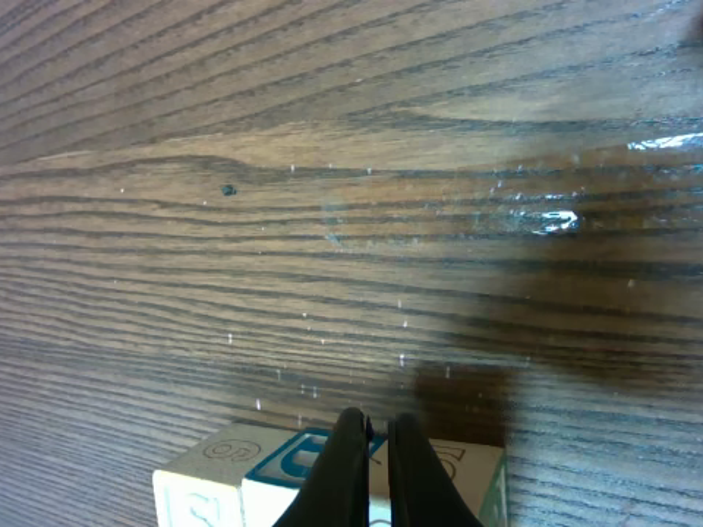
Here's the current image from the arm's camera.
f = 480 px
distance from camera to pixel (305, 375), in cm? 14.3
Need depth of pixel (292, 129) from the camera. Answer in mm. 135
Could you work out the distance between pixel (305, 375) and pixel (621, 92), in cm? 11.0
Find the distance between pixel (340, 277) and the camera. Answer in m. 0.133
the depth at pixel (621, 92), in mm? 95
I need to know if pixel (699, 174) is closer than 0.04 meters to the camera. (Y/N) N
